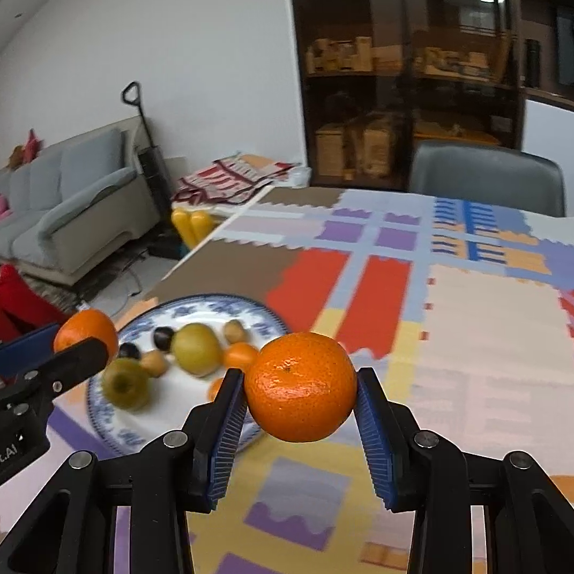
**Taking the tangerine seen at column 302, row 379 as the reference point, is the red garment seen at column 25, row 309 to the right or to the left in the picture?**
left

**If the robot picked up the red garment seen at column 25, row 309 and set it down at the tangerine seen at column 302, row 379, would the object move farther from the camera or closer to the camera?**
closer

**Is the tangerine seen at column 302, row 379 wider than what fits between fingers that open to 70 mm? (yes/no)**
No

